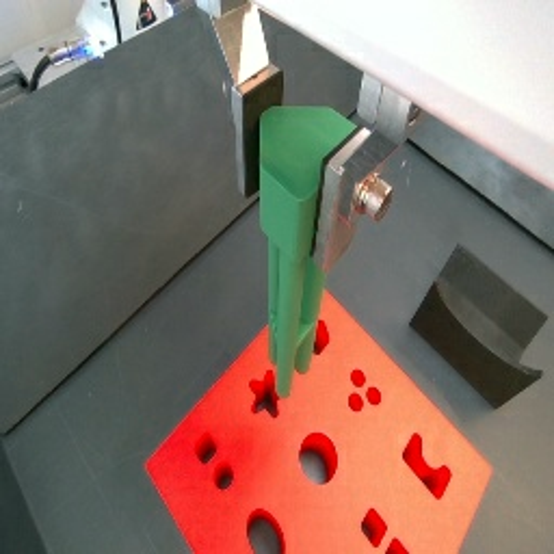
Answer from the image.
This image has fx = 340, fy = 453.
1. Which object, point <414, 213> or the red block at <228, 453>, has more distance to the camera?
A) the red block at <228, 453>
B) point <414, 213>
B) point <414, 213>
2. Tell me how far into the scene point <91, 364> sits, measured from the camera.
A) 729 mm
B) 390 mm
B) 390 mm
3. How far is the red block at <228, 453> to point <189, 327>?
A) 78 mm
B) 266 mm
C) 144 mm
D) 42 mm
C) 144 mm
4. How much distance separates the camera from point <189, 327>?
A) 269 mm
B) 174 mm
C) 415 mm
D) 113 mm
C) 415 mm
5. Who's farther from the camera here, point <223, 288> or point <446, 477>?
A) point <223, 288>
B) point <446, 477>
A) point <223, 288>
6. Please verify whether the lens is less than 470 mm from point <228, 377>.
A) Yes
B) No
A) Yes
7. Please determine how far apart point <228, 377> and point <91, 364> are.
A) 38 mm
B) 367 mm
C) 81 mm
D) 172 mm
D) 172 mm
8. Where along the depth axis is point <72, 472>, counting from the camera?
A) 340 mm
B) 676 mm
A) 340 mm
